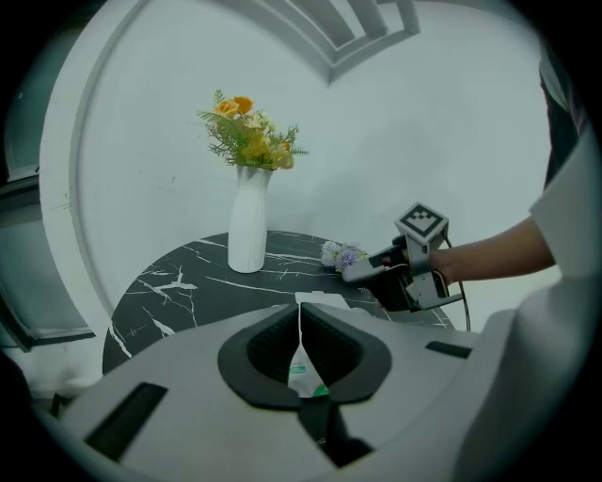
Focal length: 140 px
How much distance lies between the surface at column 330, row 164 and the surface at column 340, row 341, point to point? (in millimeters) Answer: 778
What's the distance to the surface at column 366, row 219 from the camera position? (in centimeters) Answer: 61.1
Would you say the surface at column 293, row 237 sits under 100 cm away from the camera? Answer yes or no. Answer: yes
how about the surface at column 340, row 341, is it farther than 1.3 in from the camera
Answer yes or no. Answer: yes
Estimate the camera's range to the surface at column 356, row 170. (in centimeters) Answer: 60.6
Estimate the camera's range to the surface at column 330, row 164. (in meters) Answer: 0.688
